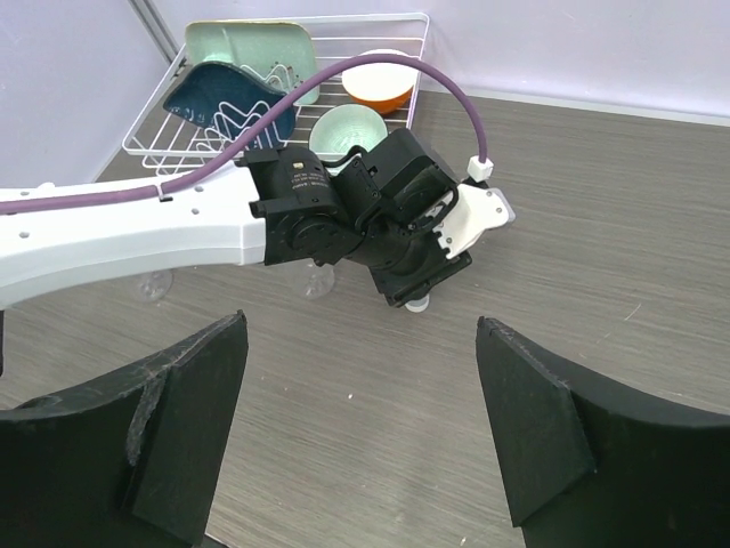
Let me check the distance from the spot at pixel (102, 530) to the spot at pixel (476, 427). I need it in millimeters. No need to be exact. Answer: 454 millimeters
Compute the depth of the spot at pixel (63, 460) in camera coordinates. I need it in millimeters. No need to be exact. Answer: 60 millimeters
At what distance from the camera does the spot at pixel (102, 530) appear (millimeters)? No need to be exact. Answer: 73 millimeters
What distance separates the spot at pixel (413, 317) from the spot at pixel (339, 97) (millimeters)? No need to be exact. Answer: 416 millimeters
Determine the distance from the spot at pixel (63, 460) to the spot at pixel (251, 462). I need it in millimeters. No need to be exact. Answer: 490 millimeters
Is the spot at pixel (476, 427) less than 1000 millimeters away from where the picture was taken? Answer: yes
